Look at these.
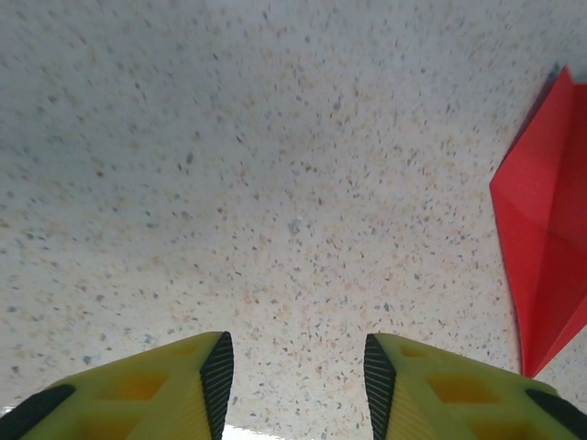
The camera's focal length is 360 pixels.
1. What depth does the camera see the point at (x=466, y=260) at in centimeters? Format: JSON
{"result_cm": 22.4}
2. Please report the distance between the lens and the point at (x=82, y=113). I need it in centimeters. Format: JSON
{"result_cm": 16.3}
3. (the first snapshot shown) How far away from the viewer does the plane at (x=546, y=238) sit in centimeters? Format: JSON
{"result_cm": 24.1}
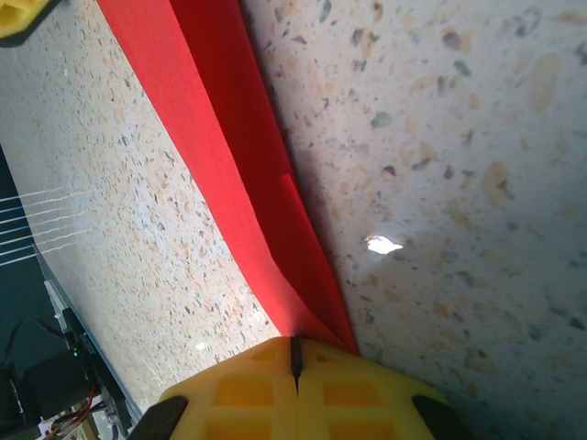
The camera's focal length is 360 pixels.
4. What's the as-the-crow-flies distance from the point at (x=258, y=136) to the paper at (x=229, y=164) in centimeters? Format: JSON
{"result_cm": 1.0}
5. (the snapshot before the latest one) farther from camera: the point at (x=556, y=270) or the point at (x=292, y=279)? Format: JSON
{"result": "point at (x=556, y=270)"}
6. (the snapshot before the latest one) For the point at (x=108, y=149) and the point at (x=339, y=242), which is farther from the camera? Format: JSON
{"result": "point at (x=339, y=242)"}
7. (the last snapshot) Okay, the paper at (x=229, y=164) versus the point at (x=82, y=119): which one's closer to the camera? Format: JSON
{"result": "paper at (x=229, y=164)"}
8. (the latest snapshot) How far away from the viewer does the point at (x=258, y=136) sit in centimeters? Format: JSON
{"result_cm": 7.6}
